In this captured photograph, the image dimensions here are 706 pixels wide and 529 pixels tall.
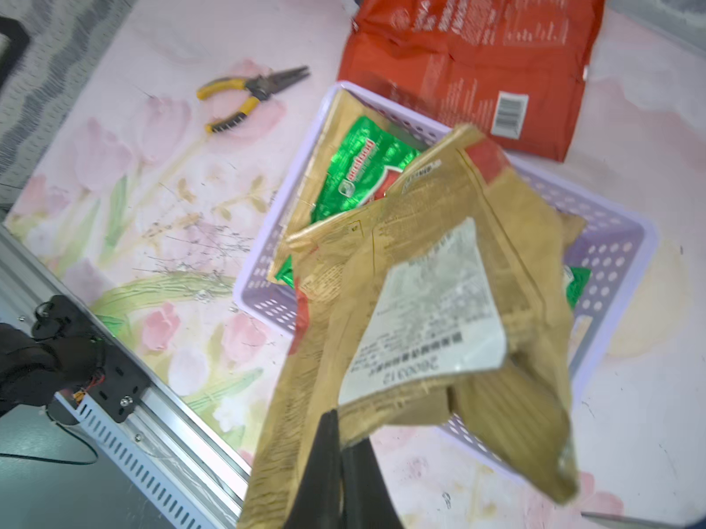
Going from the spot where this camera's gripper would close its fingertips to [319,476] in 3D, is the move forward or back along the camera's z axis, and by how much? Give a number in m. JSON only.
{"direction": "back", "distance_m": 0.028}

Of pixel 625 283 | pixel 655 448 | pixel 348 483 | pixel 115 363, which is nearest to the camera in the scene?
pixel 348 483

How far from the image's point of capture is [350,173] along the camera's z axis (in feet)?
1.03

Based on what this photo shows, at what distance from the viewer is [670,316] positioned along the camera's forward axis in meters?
0.35

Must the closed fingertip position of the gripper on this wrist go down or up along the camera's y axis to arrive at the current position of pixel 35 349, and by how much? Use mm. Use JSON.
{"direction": "down", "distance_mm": 40}

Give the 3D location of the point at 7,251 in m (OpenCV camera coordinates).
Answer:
(-0.552, -0.018, 0.441)

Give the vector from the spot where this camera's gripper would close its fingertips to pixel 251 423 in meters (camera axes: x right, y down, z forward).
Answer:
(-0.132, 0.149, 0.296)

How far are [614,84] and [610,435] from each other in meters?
0.38

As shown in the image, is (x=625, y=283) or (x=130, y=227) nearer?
(x=625, y=283)

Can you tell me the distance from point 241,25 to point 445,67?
0.972 ft

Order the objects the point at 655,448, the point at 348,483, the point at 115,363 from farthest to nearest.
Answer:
the point at 115,363 > the point at 655,448 > the point at 348,483

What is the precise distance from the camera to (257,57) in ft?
1.34

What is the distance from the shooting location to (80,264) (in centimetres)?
42.6

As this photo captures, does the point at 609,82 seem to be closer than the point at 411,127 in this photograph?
No

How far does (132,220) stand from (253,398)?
30.0cm

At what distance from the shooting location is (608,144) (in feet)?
1.19

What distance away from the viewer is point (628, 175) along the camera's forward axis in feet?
1.18

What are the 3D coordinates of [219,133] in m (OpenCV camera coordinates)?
(-0.191, -0.175, 0.410)

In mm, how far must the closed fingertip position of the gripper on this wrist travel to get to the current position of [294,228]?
257

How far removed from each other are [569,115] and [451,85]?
13.7 cm

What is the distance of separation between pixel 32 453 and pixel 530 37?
33.75 inches

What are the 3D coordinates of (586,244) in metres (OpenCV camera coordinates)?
(0.262, -0.021, 0.348)

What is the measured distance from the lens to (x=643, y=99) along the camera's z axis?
359mm

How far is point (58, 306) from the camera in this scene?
1.361ft

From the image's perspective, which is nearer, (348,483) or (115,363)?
(348,483)

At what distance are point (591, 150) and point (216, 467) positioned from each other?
60.3cm

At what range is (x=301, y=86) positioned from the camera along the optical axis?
1.315 ft
